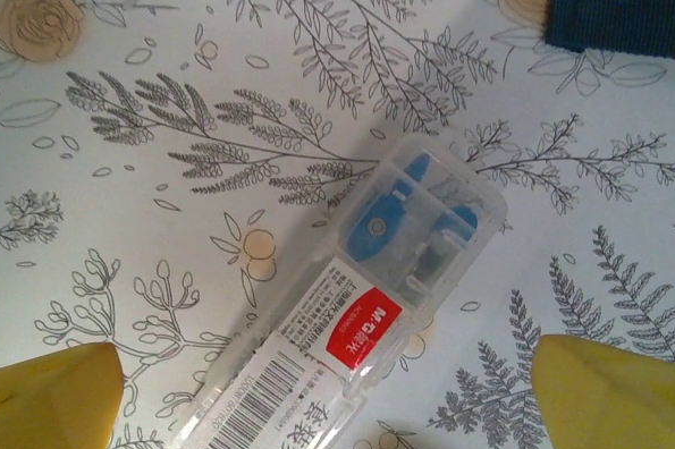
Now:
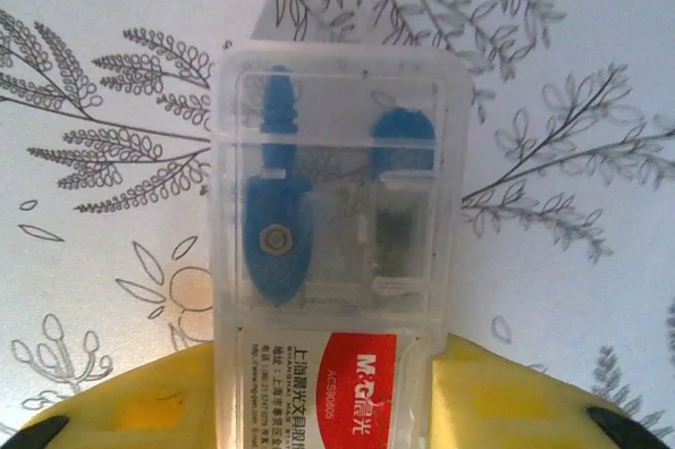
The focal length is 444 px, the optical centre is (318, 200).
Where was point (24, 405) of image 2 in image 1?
[134, 326]
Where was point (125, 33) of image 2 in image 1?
[234, 91]
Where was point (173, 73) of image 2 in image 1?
[259, 113]
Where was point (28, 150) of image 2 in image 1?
[168, 153]
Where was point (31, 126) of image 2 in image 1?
[172, 140]
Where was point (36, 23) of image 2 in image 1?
[185, 83]
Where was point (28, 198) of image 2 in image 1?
[163, 183]
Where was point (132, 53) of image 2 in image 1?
[237, 102]
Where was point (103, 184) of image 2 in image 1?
[210, 175]
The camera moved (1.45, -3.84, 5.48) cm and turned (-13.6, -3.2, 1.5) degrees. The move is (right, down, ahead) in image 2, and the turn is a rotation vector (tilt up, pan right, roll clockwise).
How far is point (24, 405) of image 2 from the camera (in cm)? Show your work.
Match in image 1: (134, 326)
Lens distortion: small
Without the rotation = (134, 326) rotated by (13.6, 3.2, -1.5) degrees = (171, 220)
Disparity in y = 220 − 405 = -185 px
Pixels from centre = 220 − 200 = 20 px
Depth = (focal length × move down − pixels from centre × move ahead) / disparity = (444 × (-3.84) − 20 × 5.48) / (-185) = (-1704.96 − 109.6) / (-185) = -1814.56 / (-185) = 9.8 cm
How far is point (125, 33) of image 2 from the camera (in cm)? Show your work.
Match in image 1: (234, 91)
Lens distortion: small
Without the rotation = (234, 91) rotated by (13.6, 3.2, -1.5) degrees = (249, -26)
Disparity in x = 249 − 125 = 124 px
Pixels from centre = 249 − 318 = -69 px
Depth = (focal length × move right − pixels from centre × move ahead) / disparity = (444 × 1.45 − (-69) × 5.48) / 124 = (643.8 − (-378.12)) / 124 = 1021.92 / 124 = 8.2 cm
